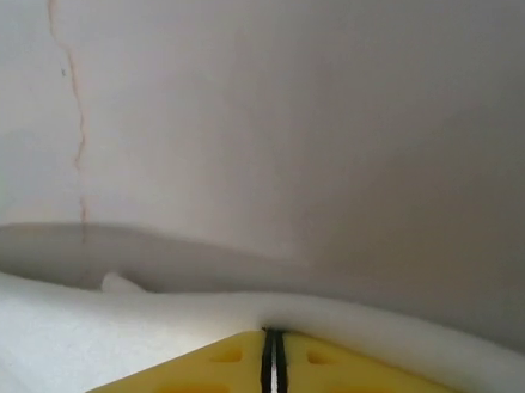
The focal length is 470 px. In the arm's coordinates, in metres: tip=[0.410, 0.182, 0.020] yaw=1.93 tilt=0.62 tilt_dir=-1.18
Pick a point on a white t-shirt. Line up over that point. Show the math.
White t-shirt: pixel (32, 317)
Going straight down, the gripper lands at: (289, 337)
Offset right in the image: about -0.096 m
Offset up in the image: about -0.040 m, after correcting for the viewing angle (in raw pixels, the point is above the landing spot)
Image right, in the arm's axes = (cos(yaw), sin(yaw)) = (cos(1.93), sin(1.93)) = (-0.352, 0.936)
Image up, in the arm's axes = (-sin(yaw), cos(yaw)) = (-0.936, -0.352)
Move = offset right * image right + offset up * image up = -0.096 * (-0.352, 0.936) + (-0.040) * (-0.936, -0.352) = (0.071, -0.076) m
New position = tip + move = (0.410, 0.182) + (0.071, -0.076) = (0.481, 0.106) m
Distance to move = sqrt(0.071^2 + (-0.076)^2) = 0.104 m
Already lined up (within 0.02 m)? 0.104 >= 0.02, so no
